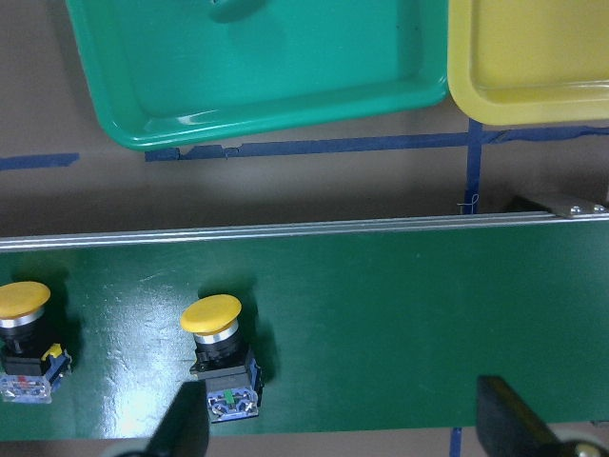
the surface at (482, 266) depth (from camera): 28 cm.
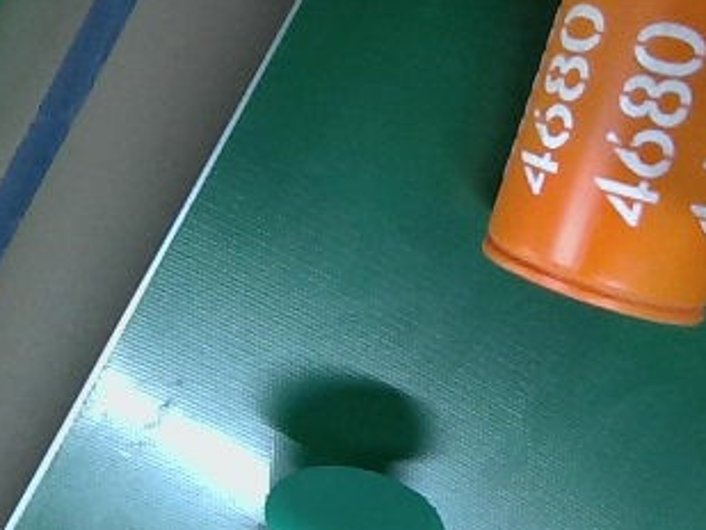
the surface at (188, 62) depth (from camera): 29 cm.
